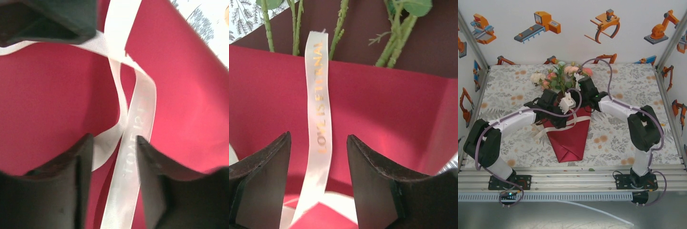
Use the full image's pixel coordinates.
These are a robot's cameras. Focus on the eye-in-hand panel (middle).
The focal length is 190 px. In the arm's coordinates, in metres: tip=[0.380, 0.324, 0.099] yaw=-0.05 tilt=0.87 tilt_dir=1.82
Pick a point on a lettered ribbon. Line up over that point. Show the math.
Lettered ribbon: pixel (319, 100)
Going straight down, the gripper lands at: (330, 132)
Error right in the picture ≈ -0.012 m
Error up in the picture ≈ 0.030 m
Picture right, in the arm's axes = (cos(yaw), sin(yaw)) = (cos(-0.05), sin(-0.05)) = (0.999, -0.050)
Picture up, in the arm's axes = (-sin(yaw), cos(yaw)) = (0.050, 0.999)
Move = error right × picture right + error up × picture up = -0.012 × (0.999, -0.050) + 0.030 × (0.050, 0.999) = (-0.010, 0.031) m
Goal = tip + move = (0.380, 0.324) + (-0.010, 0.031) = (0.370, 0.355) m
Length of the move = √((-0.010)² + 0.031²) = 0.033 m
Lined up before moving (within 0.02 m)? 0.033 ≥ 0.02, so no
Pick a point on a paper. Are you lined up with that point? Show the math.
Paper: pixel (386, 100)
Going straight down, the gripper lands at: (330, 132)
Error right in the picture ≈ 0.051 m
Error up in the picture ≈ 0.031 m
Picture right, in the arm's axes = (cos(yaw), sin(yaw)) = (cos(-0.05), sin(-0.05)) = (0.999, -0.050)
Picture up, in the arm's axes = (-sin(yaw), cos(yaw)) = (0.050, 0.999)
Move = error right × picture right + error up × picture up = 0.051 × (0.999, -0.050) + 0.031 × (0.050, 0.999) = (0.052, 0.028) m
Goal = tip + move = (0.380, 0.324) + (0.052, 0.028) = (0.432, 0.352) m
Length of the move = √(0.052² + 0.028²) = 0.059 m
Lined up (within 0.02 m)? 0.059 ≥ 0.02, so no
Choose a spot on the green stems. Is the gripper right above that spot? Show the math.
Green stems: pixel (295, 26)
Going straight down, the gripper lands at: (330, 132)
Error right in the picture ≈ -0.055 m
Error up in the picture ≈ 0.120 m
Picture right, in the arm's axes = (cos(yaw), sin(yaw)) = (cos(-0.05), sin(-0.05)) = (0.999, -0.050)
Picture up, in the arm's axes = (-sin(yaw), cos(yaw)) = (0.050, 0.999)
Move = error right × picture right + error up × picture up = -0.055 × (0.999, -0.050) + 0.120 × (0.050, 0.999) = (-0.049, 0.123) m
Goal = tip + move = (0.380, 0.324) + (-0.049, 0.123) = (0.331, 0.447) m
Length of the move = √((-0.049)² + 0.123²) = 0.132 m
Lined up (within 0.02 m)? 0.132 ≥ 0.02, so no
